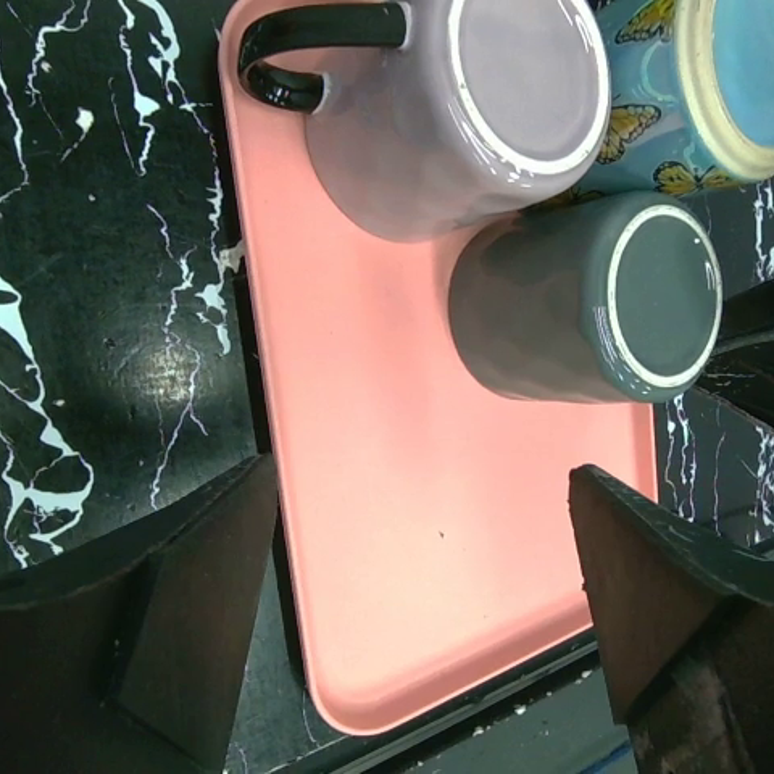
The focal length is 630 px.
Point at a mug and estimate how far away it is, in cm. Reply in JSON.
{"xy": [455, 112], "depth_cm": 18.9}
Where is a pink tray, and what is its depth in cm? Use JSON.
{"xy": [437, 576], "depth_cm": 29.6}
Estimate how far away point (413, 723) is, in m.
0.299
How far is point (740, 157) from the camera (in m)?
0.223
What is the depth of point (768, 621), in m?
0.063
